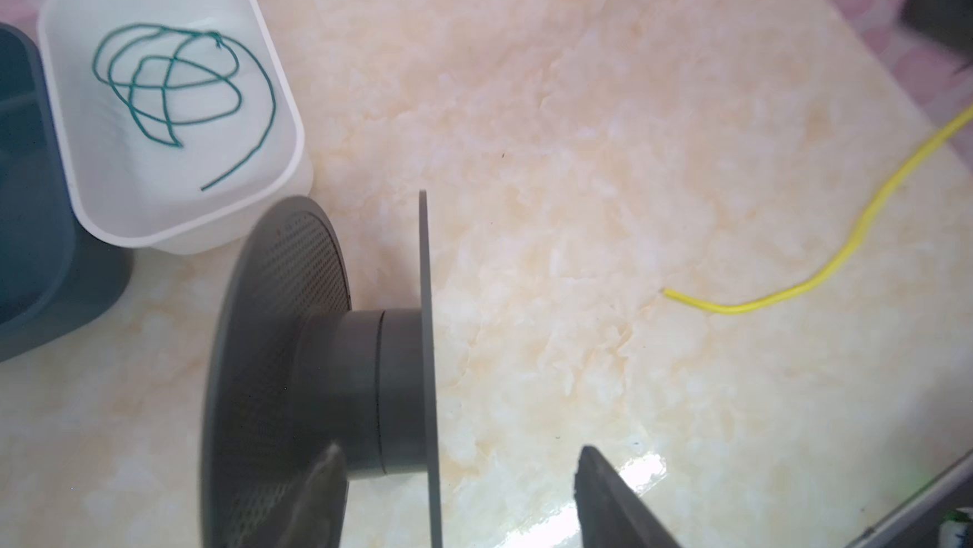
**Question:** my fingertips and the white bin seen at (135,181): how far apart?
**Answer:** 37.8 centimetres

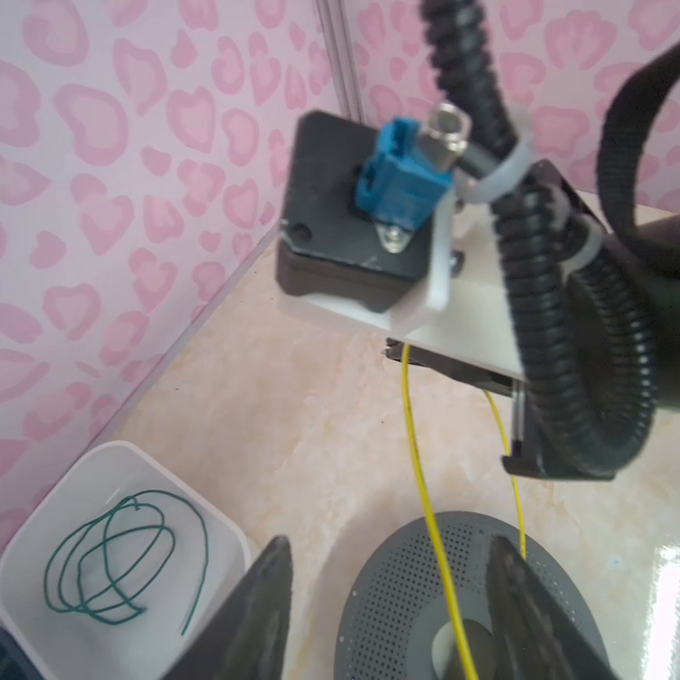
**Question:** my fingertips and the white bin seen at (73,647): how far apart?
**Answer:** 43.9 centimetres

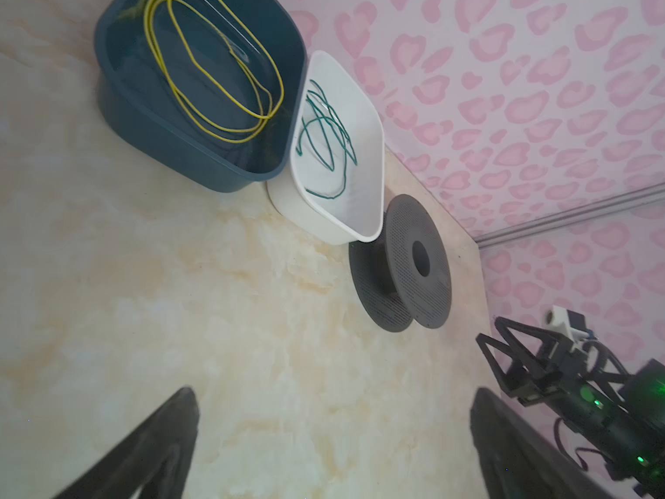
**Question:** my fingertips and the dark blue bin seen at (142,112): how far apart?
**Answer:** 21.5 centimetres

